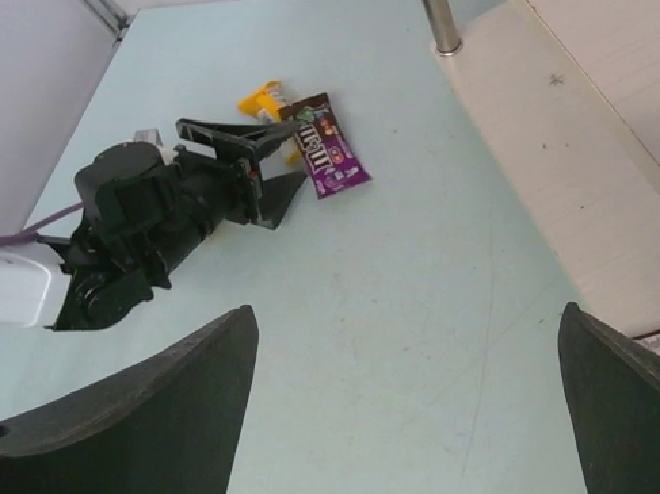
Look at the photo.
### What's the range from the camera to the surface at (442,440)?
about 50.7 cm

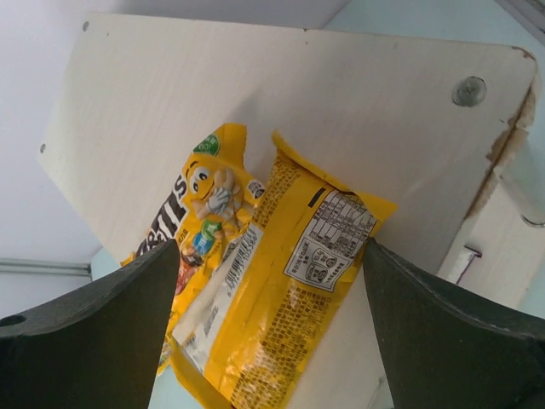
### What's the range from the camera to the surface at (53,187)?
about 79.6 cm

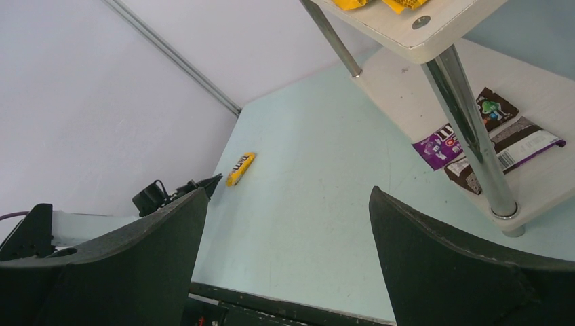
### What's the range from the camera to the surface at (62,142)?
about 79.5 cm

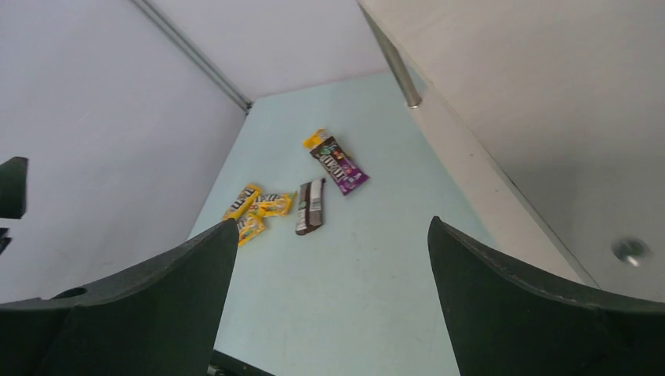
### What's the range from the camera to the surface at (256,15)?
about 80.3 cm

